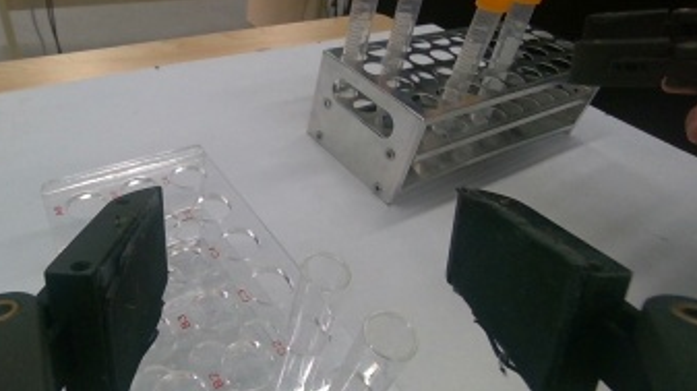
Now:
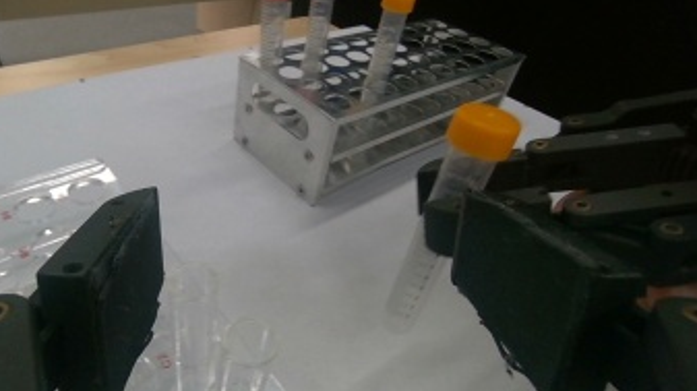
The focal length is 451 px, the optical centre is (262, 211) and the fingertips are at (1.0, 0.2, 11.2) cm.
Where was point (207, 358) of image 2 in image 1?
[315, 349]
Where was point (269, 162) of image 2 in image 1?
[345, 158]
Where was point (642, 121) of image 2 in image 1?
out of view
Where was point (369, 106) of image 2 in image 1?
[456, 107]
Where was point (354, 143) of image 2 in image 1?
[436, 144]
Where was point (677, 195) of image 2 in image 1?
out of view
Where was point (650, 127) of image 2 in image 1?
out of view
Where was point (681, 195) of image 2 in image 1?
out of view
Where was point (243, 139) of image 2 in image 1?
[317, 134]
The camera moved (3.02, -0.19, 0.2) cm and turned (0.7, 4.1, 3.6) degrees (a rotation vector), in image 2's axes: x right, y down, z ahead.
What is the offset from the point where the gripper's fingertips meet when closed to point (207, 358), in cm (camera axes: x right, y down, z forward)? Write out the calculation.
Match in image 1: (315, 349)
Lens distortion: small
With the camera's turn undone = (315, 349) rotated by (-0.7, -4.1, -3.6) degrees = (291, 352)
Shift in x = 291 - 207 = 84 px
Pixels from centre = 291 - 262 = 29 px
Depth = (focal length * move right - pixels from centre * move ahead) / shift = (451 * 3.02 - 29 * 0.2) / 84 = (1362.02 - 5.8) / 84 = 1356.22 / 84 = 16.1 cm
Right of the camera = (x - centre x) * depth / focal length = (207 - 262) * 16.1 / 451 = -2.0 cm
Down from the camera = (y - centre y) * depth / focal length = (358 - 211) * 16.1 / 451 = 5.2 cm
Offset = (right, down, depth) - fingertips = (-2.0, 5.2, 16.1) - (1.0, 0.2, 11.2) = (-3.0, 5.0, 4.9) cm
If I closed now, would that point be between the fingertips? no
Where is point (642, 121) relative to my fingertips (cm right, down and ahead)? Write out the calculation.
Match in image 1: out of view, so can't triangulate
Depth by eye ~ 16.8 cm
Right of the camera ~ 14.3 cm
Down from the camera ~ -3.4 cm
Offset = (right, down, depth) - fingertips = (14.3, -3.4, 16.8) - (1.0, 0.2, 11.2) = (13.3, -3.6, 5.6) cm
If I closed now, would that point be between the fingertips? no
